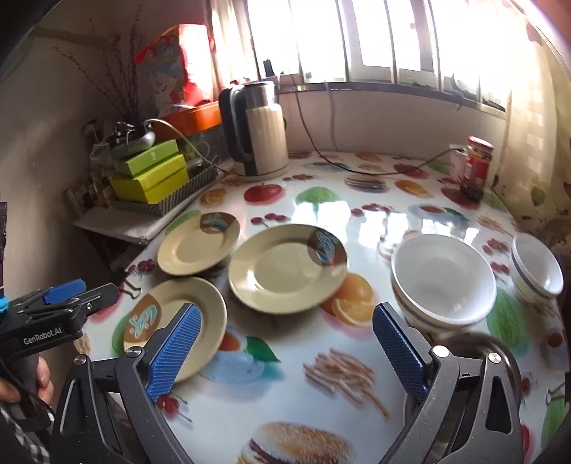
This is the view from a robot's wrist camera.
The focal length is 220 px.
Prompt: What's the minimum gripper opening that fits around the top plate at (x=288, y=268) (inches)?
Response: About 6 in.

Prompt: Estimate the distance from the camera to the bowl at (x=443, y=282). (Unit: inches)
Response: About 7 in.

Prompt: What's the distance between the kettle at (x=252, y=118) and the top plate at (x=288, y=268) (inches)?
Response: About 13 in.

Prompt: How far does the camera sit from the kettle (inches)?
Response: About 16 in.

